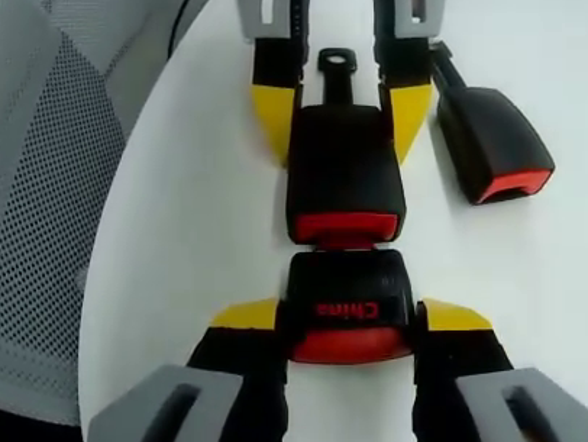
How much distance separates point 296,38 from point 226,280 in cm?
12.2

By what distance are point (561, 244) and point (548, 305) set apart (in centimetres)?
4.4

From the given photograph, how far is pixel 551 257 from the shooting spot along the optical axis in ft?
0.450

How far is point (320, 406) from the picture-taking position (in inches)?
4.85

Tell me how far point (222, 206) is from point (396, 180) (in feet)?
0.315

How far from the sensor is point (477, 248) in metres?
0.147

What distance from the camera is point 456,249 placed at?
0.148 metres

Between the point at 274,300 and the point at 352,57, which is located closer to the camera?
the point at 274,300

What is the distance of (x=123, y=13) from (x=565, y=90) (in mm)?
451

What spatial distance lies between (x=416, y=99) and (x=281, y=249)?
0.102 m

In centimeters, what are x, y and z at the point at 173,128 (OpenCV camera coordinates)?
(-8.9, -6.3, 20.2)

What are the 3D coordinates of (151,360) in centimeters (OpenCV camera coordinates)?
(-7.6, 7.4, 13.7)

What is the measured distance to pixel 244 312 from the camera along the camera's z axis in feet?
0.343

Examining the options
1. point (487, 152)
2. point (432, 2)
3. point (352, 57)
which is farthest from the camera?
point (352, 57)

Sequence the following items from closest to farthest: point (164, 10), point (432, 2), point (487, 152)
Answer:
1. point (432, 2)
2. point (487, 152)
3. point (164, 10)

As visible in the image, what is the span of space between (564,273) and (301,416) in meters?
0.168

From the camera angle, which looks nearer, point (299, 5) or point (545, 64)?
point (299, 5)

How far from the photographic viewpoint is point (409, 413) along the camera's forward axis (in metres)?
0.117

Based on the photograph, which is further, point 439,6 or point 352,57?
point 352,57

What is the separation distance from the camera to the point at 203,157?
18.9 cm

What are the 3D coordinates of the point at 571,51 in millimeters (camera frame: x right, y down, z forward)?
(327, -190, 209)

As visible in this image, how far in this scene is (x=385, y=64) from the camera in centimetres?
12.6

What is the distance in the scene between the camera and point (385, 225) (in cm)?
13.2
